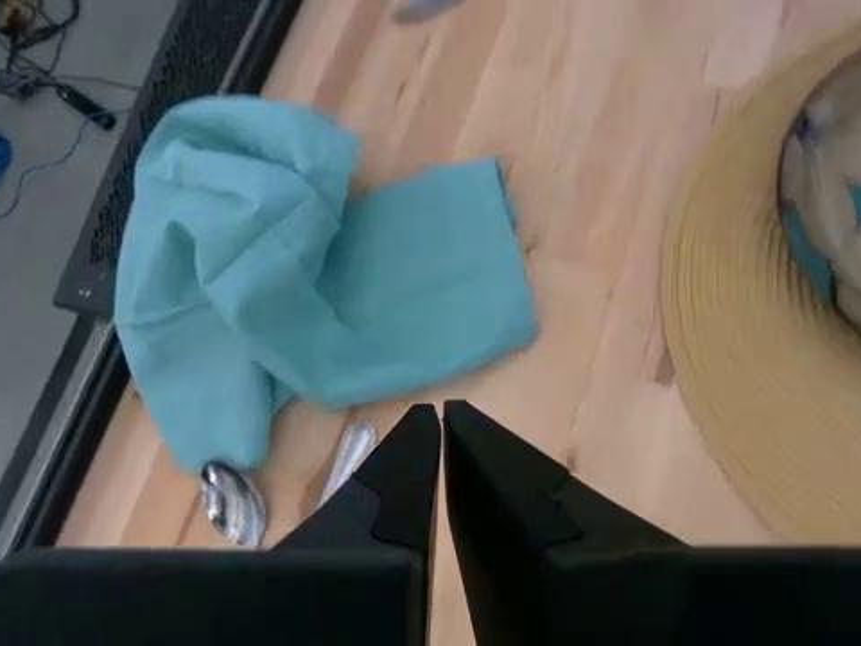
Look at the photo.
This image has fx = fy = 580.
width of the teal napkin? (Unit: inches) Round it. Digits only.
11

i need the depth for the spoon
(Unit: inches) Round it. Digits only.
15

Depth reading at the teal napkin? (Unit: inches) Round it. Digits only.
14

